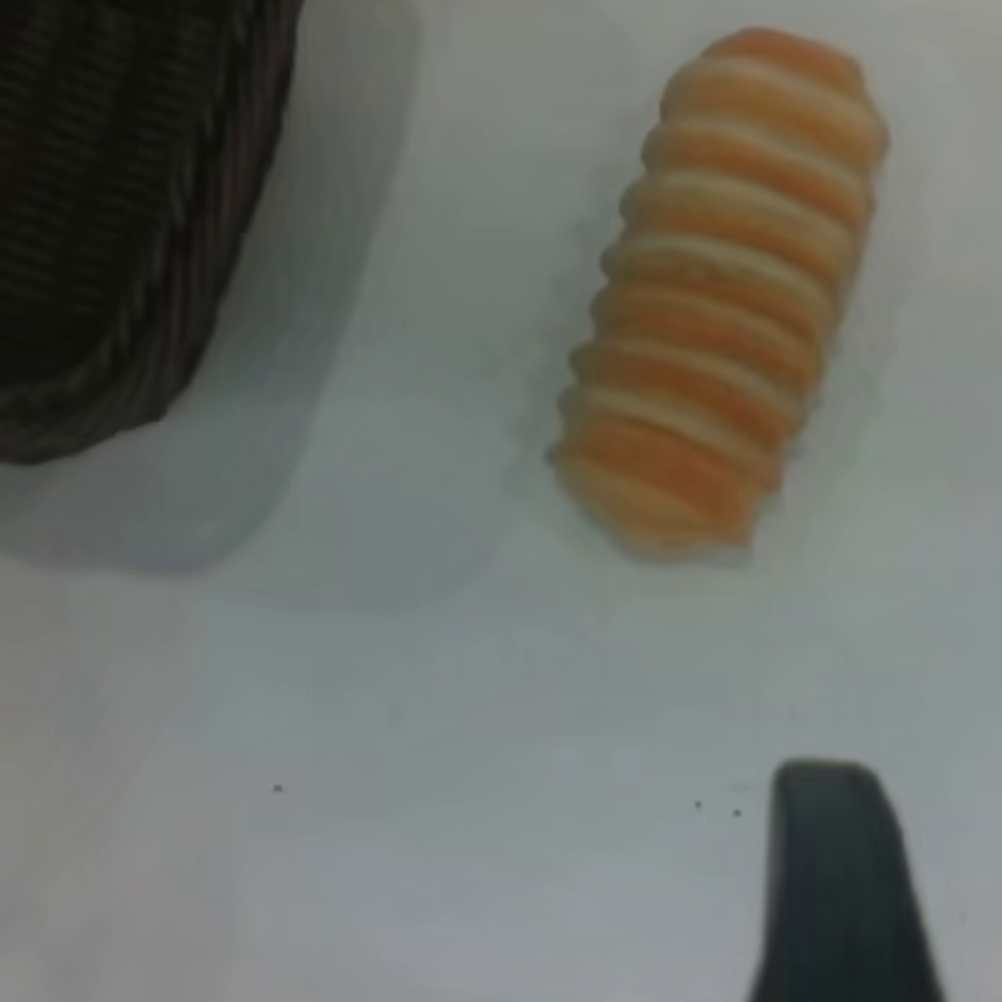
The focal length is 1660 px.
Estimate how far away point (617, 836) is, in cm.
41.3
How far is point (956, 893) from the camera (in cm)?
40.2
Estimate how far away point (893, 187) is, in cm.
47.0
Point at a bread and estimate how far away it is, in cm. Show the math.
Location: (724, 288)
Opposite edges: (635, 548), (805, 39)
Apparent span = √((805 - 635)² + (548 - 39)²) = 537 px
True span ≈ 14.5 cm
Depth = focal length · true span / apparent span = 1660 · 14.5 / 537 = 44.8 cm
